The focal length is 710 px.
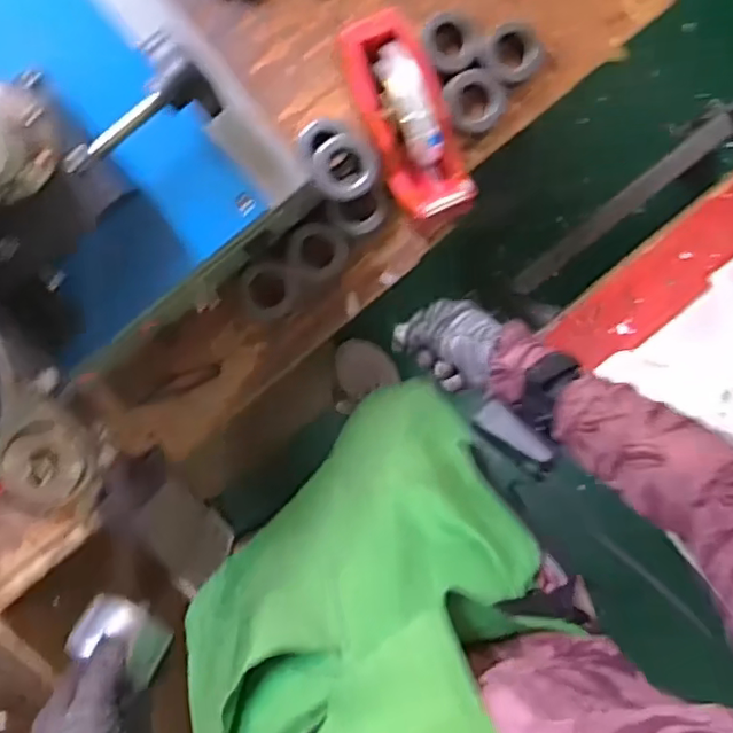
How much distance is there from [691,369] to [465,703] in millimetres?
482

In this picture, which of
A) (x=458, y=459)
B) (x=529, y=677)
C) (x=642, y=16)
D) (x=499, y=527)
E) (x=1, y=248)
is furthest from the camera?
(x=642, y=16)

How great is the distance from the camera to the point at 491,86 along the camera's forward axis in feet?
2.235

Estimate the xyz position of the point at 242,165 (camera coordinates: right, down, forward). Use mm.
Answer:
(-97, -159, 548)

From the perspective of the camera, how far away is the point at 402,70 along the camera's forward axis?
60.1cm

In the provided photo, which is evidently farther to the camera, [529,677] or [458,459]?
[458,459]

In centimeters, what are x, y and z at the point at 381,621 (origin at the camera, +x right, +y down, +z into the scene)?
(1.1, 17.3, 50.1)

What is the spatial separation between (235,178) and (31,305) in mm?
182

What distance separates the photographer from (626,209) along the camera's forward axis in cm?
114.9

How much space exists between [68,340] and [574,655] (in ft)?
1.407

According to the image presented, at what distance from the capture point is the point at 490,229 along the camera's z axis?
133.7 centimetres

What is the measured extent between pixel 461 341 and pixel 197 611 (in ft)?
1.675

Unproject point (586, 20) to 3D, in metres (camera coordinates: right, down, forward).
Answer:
(0.227, -0.358, 0.694)

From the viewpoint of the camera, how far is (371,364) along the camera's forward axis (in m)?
1.400

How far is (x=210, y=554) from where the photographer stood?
1.297 m

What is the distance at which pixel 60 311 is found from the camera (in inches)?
21.91

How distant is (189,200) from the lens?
0.551 metres

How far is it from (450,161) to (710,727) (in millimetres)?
524

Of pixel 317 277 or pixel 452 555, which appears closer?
pixel 452 555

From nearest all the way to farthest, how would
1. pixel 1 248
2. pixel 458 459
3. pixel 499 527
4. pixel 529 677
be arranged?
pixel 529 677 → pixel 1 248 → pixel 499 527 → pixel 458 459

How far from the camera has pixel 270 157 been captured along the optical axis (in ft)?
1.820

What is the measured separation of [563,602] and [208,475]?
3.252 ft

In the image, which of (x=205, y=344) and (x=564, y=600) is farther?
(x=205, y=344)
